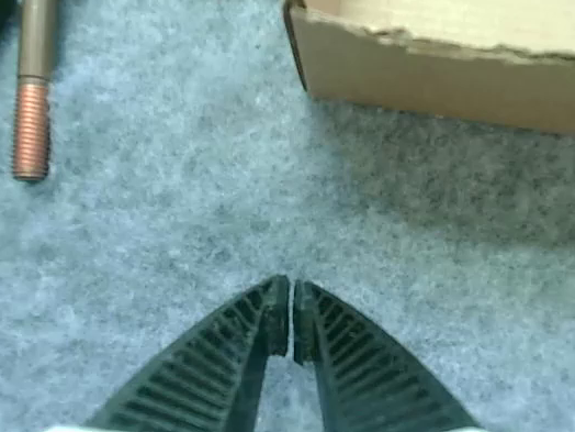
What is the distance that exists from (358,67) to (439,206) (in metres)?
0.05

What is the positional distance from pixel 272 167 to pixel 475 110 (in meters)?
0.06

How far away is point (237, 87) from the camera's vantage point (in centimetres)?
14.9

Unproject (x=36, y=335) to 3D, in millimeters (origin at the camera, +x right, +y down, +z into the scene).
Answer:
(-70, 34, 147)

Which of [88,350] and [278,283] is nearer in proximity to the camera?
[278,283]

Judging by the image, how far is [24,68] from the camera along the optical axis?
0.15m

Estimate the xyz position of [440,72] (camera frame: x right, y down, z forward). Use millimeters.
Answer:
(33, -31, 104)

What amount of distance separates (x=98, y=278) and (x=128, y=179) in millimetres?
29

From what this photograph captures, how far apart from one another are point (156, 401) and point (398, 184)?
8.5cm

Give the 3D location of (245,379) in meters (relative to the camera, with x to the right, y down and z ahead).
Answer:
(-0.008, 0.031, 0.096)

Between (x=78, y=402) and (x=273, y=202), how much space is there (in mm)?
76

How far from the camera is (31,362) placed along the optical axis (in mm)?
146

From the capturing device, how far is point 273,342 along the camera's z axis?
4.56 inches

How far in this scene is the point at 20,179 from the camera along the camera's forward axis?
149 mm

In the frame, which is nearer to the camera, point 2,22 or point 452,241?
point 452,241

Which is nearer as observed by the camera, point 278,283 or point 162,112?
point 278,283

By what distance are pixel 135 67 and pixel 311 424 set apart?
0.12 metres

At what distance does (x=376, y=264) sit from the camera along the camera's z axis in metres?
0.14

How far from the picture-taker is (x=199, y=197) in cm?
14.6

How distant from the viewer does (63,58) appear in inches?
6.13

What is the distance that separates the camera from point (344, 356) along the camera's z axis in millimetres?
101
